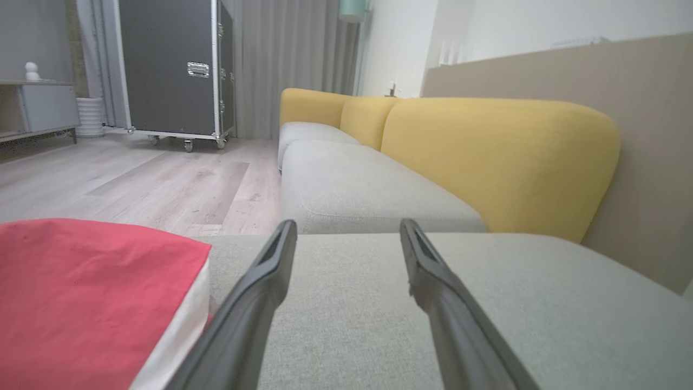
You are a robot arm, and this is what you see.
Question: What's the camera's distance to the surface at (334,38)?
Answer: 10.7 ft

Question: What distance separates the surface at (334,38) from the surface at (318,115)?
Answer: 4.3 ft

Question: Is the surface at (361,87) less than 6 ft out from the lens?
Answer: no

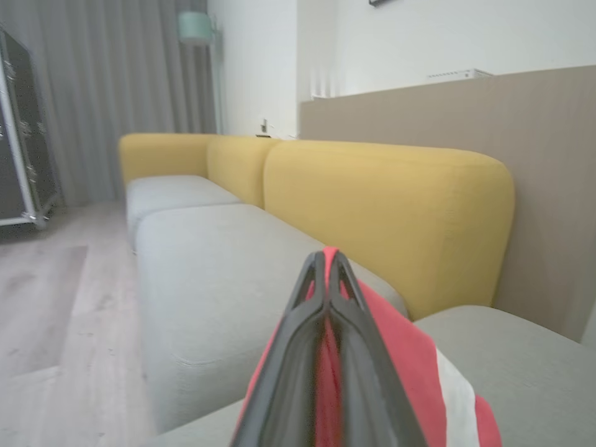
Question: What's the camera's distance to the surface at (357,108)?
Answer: 4.5 ft

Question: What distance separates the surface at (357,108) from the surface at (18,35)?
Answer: 9.8 ft

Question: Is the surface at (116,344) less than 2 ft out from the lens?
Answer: no

